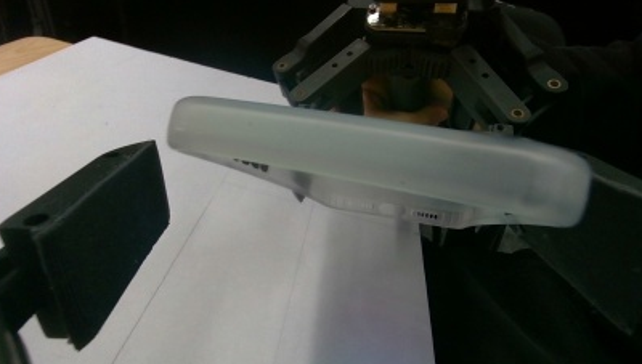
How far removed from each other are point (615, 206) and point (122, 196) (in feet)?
0.313

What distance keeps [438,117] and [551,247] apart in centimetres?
14.9

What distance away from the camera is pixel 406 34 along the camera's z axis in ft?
0.561

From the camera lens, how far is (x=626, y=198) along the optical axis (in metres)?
0.062

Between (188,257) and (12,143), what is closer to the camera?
(188,257)

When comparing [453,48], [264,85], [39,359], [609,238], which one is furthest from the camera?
[264,85]

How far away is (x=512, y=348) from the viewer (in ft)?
0.876

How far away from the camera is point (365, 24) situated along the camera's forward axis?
0.180m

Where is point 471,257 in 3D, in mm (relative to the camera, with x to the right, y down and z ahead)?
(146, 73, 339)

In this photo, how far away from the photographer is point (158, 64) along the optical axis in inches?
19.59

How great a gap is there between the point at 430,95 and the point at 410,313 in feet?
0.546

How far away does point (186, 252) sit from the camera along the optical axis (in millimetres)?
270

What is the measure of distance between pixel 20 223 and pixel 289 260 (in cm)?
24.1

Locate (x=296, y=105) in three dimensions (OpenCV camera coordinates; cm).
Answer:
(-1.2, -3.7, 16.9)

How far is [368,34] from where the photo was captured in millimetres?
178

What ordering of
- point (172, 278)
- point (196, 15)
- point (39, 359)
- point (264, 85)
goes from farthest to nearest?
point (196, 15) → point (264, 85) → point (172, 278) → point (39, 359)

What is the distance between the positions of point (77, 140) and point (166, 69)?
0.631 feet

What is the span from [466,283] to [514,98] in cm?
21.2

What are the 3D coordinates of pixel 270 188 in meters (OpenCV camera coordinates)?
(-0.051, 0.006, 0.349)

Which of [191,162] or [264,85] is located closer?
[191,162]

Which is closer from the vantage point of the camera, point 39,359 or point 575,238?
point 575,238

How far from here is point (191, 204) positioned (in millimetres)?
310

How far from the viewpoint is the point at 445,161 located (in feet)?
0.234
